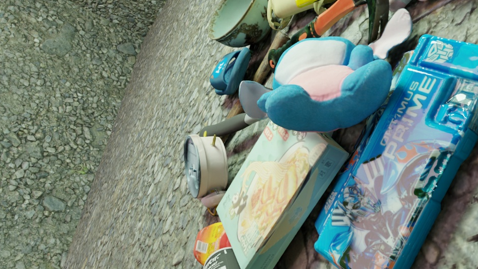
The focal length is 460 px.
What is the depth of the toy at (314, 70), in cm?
52.9
